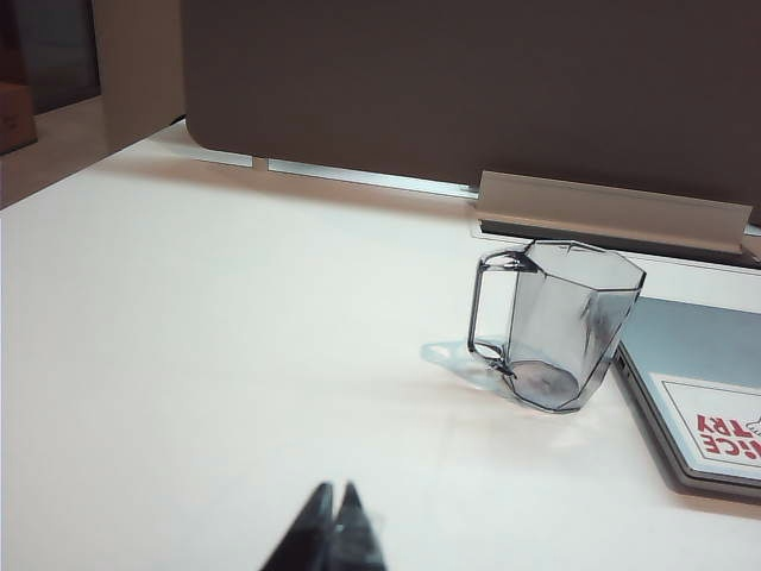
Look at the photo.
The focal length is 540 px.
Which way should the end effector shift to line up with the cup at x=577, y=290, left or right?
Right.
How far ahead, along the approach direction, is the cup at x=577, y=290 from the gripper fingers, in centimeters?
Approximately 22.5 centimeters.
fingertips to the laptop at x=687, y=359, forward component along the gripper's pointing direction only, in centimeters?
Approximately 28.0 centimeters.
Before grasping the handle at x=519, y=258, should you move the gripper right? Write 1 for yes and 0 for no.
1
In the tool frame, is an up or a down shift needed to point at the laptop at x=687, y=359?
Down.
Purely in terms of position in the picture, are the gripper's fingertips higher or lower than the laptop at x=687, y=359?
Lower.
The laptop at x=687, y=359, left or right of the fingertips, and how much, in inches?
Right by 9.4 inches.
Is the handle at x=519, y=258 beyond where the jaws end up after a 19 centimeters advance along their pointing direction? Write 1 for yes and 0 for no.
1
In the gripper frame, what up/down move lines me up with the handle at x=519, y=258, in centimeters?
Down by 7.9 centimeters.
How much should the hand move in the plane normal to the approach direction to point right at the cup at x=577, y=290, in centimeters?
Right by 12.1 centimeters, down by 8.3 centimeters.
